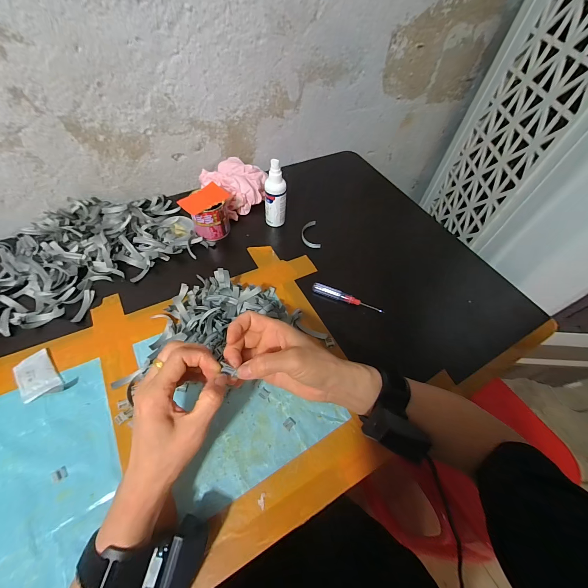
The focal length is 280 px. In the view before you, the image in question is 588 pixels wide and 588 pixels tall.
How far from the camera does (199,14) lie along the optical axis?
397 mm

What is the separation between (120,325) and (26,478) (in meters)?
0.19

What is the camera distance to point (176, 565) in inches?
9.53

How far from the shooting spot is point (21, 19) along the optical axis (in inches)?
12.76

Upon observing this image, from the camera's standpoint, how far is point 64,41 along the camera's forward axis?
35.4cm

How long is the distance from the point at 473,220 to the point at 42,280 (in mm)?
901

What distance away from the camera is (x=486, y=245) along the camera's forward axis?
648mm

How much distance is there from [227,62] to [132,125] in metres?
0.19

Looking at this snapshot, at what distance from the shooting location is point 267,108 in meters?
0.55

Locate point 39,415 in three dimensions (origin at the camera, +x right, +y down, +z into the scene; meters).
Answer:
(-0.308, 0.147, 0.337)

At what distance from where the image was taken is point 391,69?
61.8 cm

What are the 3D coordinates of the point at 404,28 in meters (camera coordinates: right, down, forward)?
(0.231, -0.554, 0.561)

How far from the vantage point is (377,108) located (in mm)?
679

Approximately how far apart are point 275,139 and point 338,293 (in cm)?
39.4

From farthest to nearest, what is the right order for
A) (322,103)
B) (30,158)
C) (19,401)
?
(322,103), (30,158), (19,401)

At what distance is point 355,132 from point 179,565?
0.84 m

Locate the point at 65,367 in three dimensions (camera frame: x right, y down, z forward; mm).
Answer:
(-305, 98, 369)

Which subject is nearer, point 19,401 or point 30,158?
point 19,401

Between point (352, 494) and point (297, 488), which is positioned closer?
point (297, 488)

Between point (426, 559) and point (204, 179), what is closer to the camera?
point (204, 179)

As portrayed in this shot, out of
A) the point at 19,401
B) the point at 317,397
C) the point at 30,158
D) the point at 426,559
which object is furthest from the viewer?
the point at 426,559

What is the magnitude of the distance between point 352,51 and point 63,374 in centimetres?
75.0

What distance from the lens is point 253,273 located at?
485mm
